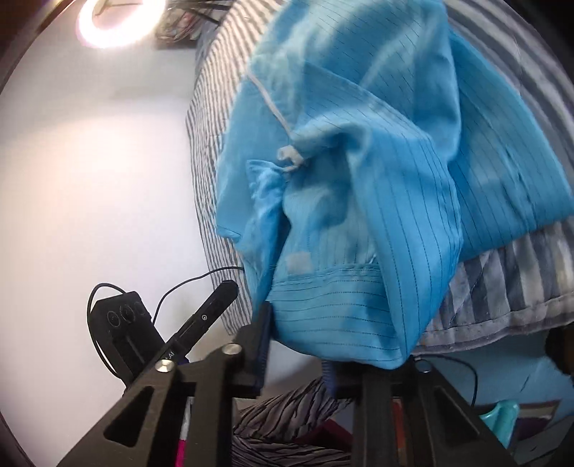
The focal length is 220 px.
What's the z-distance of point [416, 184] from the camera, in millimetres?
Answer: Somewhere near 71 millimetres.
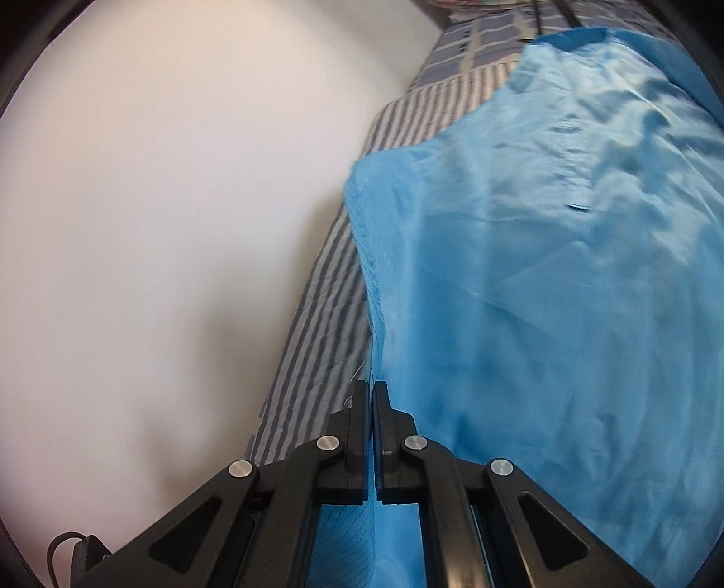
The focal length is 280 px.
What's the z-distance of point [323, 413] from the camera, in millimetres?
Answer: Somewhere near 276 millimetres.
